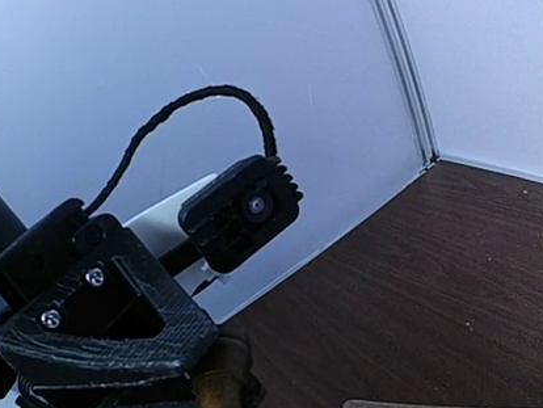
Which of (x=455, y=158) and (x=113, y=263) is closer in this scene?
(x=113, y=263)

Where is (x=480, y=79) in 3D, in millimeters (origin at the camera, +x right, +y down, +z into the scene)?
(345, -200, 657)

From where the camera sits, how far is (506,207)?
1.961 ft

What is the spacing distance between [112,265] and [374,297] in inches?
18.29

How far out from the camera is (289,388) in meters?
0.478

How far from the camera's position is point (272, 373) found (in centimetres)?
50.8

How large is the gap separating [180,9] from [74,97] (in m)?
0.189

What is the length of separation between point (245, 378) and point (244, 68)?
0.582 metres

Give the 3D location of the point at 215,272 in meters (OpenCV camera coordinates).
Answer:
(-0.024, 0.030, 0.194)

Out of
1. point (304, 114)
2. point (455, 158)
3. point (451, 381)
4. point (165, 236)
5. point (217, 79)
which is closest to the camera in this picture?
point (165, 236)

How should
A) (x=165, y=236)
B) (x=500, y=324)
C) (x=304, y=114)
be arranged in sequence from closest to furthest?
(x=165, y=236) → (x=500, y=324) → (x=304, y=114)

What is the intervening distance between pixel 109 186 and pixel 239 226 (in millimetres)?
414

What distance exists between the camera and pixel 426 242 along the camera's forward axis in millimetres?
609

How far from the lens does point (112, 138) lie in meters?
0.555

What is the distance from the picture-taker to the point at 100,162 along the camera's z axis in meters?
0.553

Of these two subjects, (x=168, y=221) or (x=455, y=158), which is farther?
(x=455, y=158)

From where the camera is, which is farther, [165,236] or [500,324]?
[500,324]

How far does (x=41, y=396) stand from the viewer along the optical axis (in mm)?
130

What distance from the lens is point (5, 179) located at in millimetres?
493

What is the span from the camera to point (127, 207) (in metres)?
0.583

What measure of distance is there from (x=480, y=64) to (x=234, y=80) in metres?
0.395

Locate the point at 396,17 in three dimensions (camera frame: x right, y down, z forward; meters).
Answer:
(0.229, -0.327, 0.727)

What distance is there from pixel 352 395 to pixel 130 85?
0.464 meters
